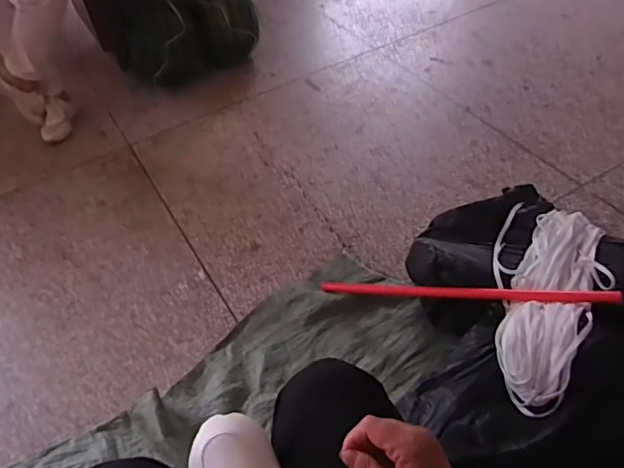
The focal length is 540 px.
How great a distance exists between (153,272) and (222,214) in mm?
239

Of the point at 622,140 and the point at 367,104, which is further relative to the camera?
the point at 367,104

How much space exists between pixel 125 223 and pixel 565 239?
110.6cm

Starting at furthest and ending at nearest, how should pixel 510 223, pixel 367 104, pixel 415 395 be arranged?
pixel 367 104 > pixel 510 223 > pixel 415 395

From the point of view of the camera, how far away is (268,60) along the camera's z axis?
81.31 inches

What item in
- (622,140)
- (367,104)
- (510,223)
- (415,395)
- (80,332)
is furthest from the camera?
(367,104)

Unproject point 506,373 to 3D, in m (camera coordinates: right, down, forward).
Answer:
(0.312, 0.224, 0.851)

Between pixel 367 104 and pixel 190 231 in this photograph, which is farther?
pixel 367 104

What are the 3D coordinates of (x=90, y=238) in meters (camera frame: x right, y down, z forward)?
(-0.587, 0.012, 1.466)

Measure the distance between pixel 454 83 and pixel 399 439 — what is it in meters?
1.614

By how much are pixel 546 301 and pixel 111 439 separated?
854 millimetres

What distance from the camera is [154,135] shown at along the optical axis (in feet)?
5.798

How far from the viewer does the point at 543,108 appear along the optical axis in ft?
5.632

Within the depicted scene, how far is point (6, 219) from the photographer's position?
154.3cm

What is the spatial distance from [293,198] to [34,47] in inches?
34.04

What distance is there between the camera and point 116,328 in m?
1.246

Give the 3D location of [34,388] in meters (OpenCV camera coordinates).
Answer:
(-0.576, 0.322, 1.148)

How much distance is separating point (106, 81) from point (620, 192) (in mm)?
1735

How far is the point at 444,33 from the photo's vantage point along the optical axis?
7.155ft

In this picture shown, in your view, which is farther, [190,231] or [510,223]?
[190,231]

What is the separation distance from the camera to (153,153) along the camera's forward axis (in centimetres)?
169.9

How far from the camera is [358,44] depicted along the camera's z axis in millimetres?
2122

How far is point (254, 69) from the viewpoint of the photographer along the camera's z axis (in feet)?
6.590
